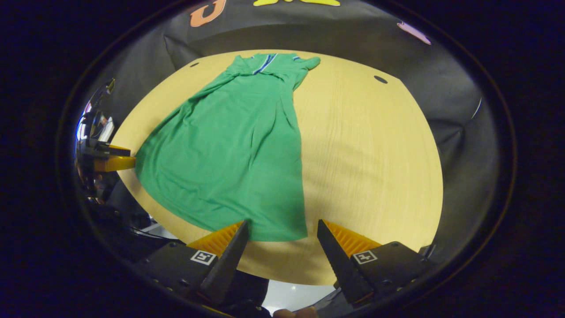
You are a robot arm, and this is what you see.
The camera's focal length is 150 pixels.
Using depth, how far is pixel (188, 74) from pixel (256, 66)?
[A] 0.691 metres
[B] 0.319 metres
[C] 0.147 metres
B
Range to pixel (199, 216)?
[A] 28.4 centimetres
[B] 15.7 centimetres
B
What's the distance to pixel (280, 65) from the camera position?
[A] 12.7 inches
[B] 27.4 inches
A
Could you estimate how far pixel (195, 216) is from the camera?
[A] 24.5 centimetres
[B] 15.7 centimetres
B
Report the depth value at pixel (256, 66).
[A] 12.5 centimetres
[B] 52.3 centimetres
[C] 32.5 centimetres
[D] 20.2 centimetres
C
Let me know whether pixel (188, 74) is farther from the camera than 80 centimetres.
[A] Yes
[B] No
B
